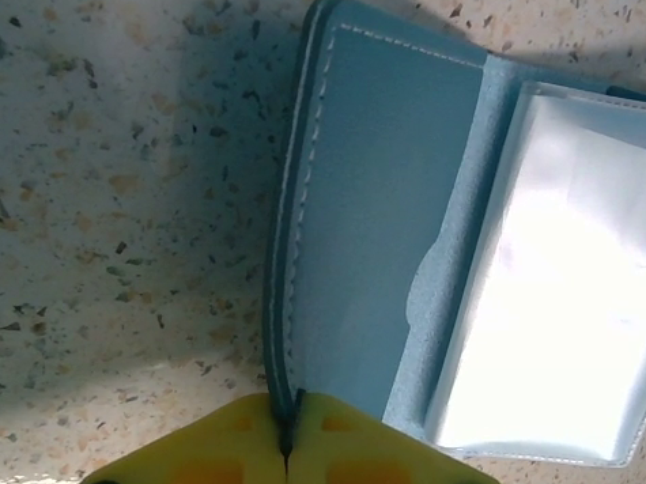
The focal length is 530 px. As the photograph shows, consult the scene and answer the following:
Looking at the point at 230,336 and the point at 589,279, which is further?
the point at 589,279

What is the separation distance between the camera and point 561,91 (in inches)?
4.60

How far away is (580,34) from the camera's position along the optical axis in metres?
0.13

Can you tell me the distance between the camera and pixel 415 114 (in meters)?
0.11

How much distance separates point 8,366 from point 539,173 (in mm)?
114

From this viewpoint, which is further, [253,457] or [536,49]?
[536,49]

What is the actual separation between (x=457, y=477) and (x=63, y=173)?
72 mm

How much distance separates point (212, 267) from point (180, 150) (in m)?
0.02

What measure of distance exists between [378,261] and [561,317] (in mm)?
51

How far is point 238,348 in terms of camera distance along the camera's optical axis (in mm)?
112

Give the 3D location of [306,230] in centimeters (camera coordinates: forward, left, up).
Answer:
(10.2, 0.3, 0.2)

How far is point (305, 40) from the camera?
90 mm

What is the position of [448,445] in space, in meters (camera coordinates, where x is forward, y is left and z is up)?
(0.140, -0.032, -0.052)

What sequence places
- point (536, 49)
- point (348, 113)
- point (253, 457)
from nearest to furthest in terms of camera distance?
point (253, 457), point (348, 113), point (536, 49)

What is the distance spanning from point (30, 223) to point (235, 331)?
4.6cm

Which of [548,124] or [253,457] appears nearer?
[253,457]

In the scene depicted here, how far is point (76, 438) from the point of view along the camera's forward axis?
10.0cm

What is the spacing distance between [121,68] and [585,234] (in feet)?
0.35

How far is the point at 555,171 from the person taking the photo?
0.12 metres

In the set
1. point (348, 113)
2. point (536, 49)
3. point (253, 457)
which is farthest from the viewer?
point (536, 49)

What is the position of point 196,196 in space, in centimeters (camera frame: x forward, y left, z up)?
(9.5, 2.3, 0.8)

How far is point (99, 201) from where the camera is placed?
3.40 inches

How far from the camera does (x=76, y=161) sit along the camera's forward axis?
8.2 centimetres
